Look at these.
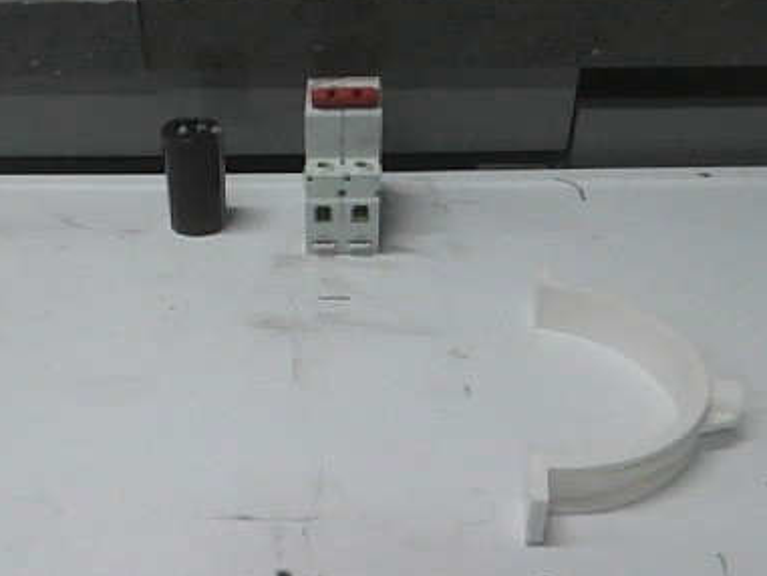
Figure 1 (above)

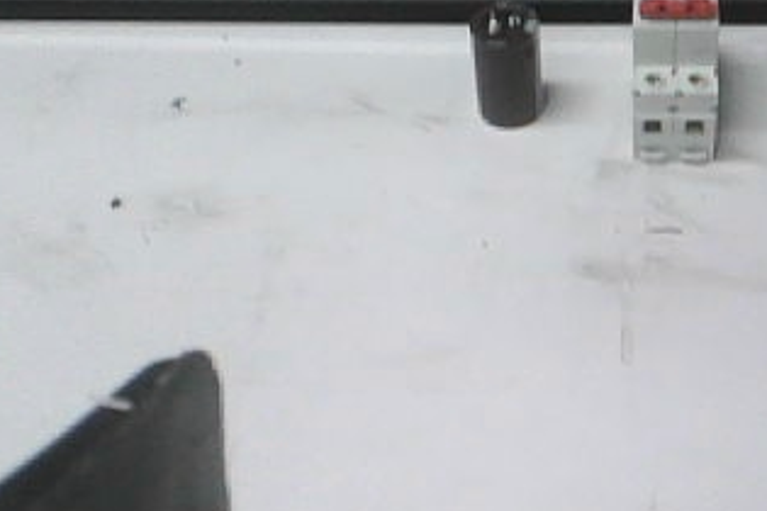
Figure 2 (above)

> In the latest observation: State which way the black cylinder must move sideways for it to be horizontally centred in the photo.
left
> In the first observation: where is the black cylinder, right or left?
left
